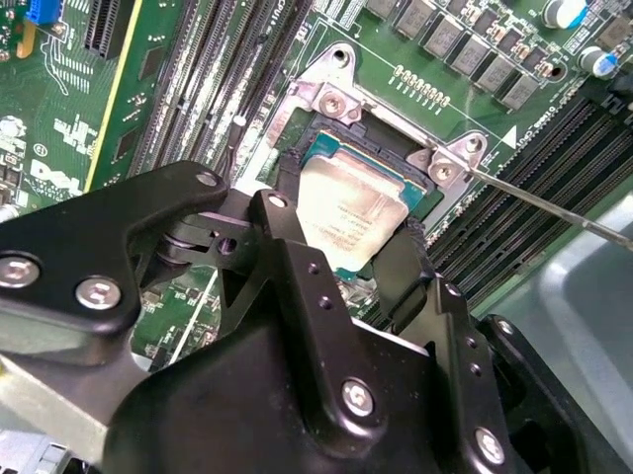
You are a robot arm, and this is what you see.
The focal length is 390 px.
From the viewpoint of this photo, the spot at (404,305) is 4.9 inches away.
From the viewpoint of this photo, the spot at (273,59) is 5.0 inches away.
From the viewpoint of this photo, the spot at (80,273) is 2.5 inches away.
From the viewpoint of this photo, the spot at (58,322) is 2.2 inches away.
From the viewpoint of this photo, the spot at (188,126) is 5.5 inches away.
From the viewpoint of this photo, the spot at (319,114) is 5.2 inches away.
